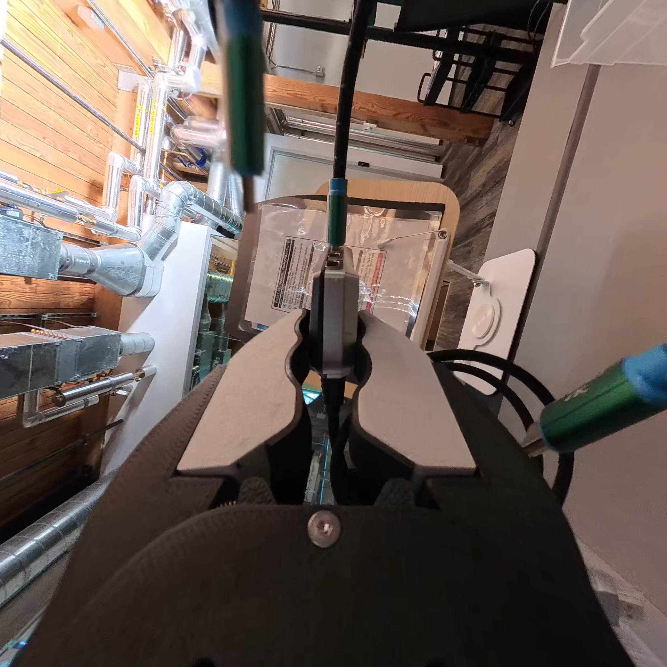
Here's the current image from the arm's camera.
- Can you tell how far the laminated sheet @ [274, 252] is from the camera, in centimetres? No need to be exact.
= 49
- quick check: the white base plate @ [498, 324] or the small grey HDMI switch @ [337, 306] closer to cam?
= small grey HDMI switch
- What distance is the blue collar @ [338, 185] from the camera at, in centimetres? No need to be exact.
= 12
- For this image, is the spot at [465, 279] less than 400 centimeters away from the camera? Write 1 for yes and 0 for no.
= 1
- With the spot at [660, 121] as zero, what's the depth of the spot at [41, 298], in centimetres? No need to be exact.
= 208
- Depth reading at the spot at [124, 63], in centimetres? No need to be exact.
= 249
- Work out how far the blue collar @ [338, 185] is from the laminated sheet @ [274, 252]. In centimetres, please. No need to be exact.
= 39
- How far is the spot at [622, 382] from where the picture was taken, in centimetres? No need to be exact.
= 7
